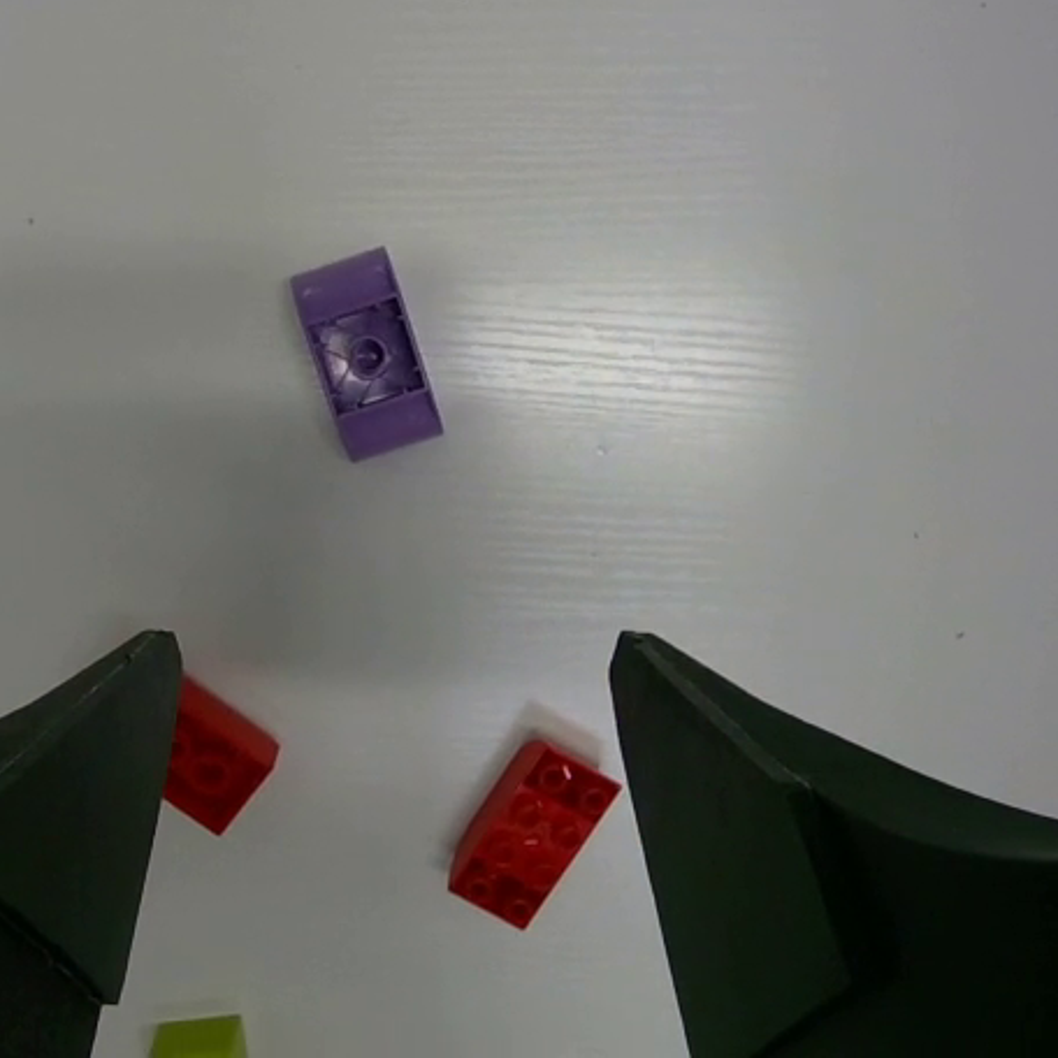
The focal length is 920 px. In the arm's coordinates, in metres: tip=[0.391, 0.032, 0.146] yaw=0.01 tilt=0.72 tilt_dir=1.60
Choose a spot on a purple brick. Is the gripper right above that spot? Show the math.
Purple brick: at (351, 305)
Spot straight below the gripper: (405, 511)
Offset right in the image ≈ -0.016 m
Offset up in the image ≈ 0.067 m
Image right, in the arm's axes = (cos(yaw), sin(yaw)) = (cos(0.01), sin(0.01)) = (1.000, 0.010)
Image up, in the arm's axes = (-sin(yaw), cos(yaw)) = (-0.010, 1.000)
Move = offset right × image right + offset up × image up = -0.016 × (1.000, 0.010) + 0.067 × (-0.010, 1.000) = (-0.017, 0.067) m
Target = tip + move = (0.391, 0.032) + (-0.017, 0.067) = (0.374, 0.099) m
Distance to move = √((-0.017)² + 0.067²) = 0.069 m
Lined up (within 0.02 m)? 0.069 ≥ 0.02, so no
